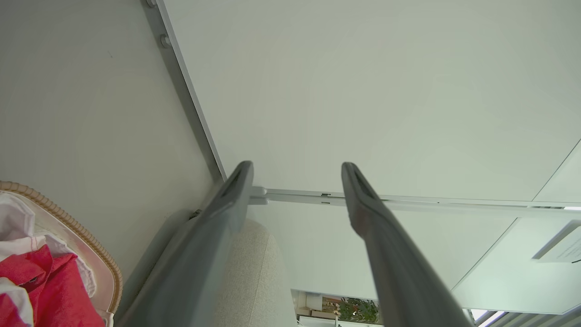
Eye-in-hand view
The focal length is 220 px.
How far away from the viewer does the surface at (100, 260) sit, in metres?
Approximately 0.358 m
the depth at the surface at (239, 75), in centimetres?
Approximately 66.1 cm
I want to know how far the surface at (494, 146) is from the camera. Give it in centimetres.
Approximately 68.0 cm
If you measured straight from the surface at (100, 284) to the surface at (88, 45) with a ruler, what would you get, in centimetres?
Approximately 49.8 cm
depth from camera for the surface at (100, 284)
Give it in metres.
Approximately 0.369 m
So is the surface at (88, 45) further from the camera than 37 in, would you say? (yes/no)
No
